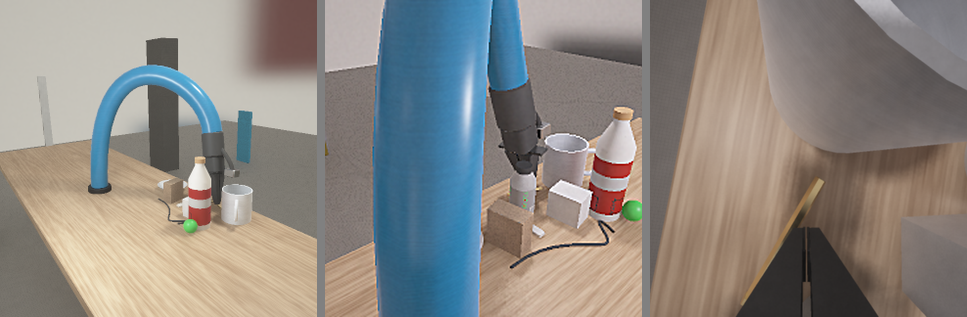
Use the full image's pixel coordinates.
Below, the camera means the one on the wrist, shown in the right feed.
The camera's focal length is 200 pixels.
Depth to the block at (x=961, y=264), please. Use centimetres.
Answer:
8.2 centimetres
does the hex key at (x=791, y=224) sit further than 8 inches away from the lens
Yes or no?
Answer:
No
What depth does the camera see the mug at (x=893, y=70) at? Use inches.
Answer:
1.0 inches
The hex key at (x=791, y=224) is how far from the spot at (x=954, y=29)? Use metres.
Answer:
0.123 metres
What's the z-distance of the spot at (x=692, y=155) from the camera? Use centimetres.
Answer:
10.5 centimetres
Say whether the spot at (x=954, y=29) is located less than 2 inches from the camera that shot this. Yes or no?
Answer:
No
